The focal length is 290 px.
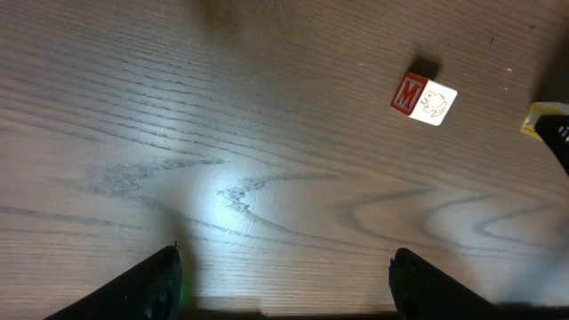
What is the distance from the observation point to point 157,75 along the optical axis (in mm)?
194

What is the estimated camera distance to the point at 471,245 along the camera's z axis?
1.197 ft

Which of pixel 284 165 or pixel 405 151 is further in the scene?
pixel 405 151

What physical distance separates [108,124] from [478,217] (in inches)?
15.43

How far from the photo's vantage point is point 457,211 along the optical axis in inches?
12.88

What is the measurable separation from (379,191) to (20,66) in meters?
0.292

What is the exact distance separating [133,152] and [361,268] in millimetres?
270

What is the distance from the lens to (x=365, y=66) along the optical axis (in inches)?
8.80

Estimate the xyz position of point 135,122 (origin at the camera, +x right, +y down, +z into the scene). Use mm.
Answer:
(-108, -27, 204)

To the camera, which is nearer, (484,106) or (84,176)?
(84,176)

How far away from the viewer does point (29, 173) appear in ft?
0.671

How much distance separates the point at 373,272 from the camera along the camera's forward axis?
1.130ft

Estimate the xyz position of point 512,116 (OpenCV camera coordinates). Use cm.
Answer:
(22.2, -4.3, 28.1)

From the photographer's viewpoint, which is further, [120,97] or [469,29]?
[469,29]

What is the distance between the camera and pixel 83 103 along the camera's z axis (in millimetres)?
192

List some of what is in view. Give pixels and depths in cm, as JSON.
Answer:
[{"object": "lone block", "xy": [426, 99], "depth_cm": 21.4}]

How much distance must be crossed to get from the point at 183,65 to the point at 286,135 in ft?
0.303

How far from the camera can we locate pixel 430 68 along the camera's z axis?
9.32 inches
